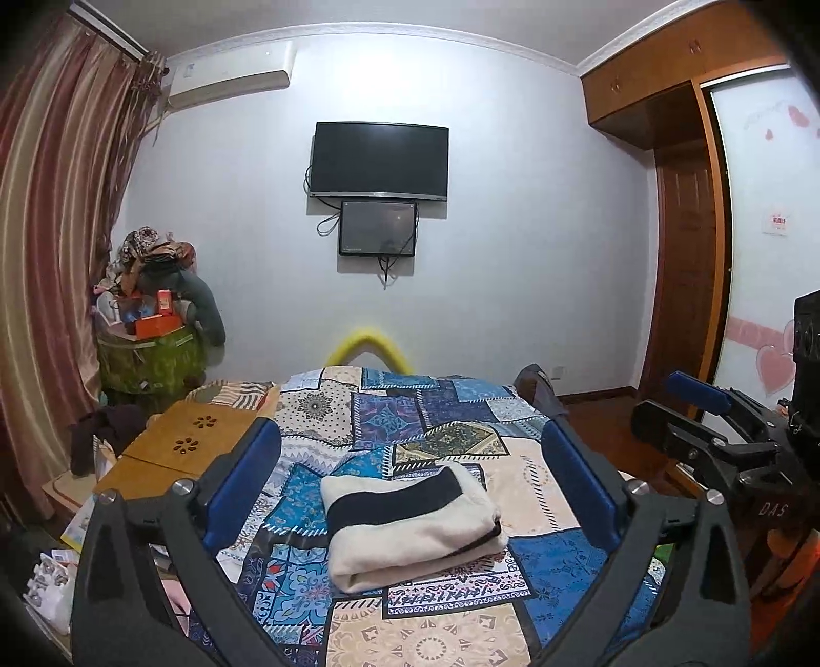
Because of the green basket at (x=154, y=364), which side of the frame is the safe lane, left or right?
right
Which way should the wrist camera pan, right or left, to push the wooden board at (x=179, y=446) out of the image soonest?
right
